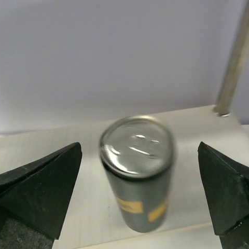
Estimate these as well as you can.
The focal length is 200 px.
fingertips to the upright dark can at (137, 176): 2.4 centimeters
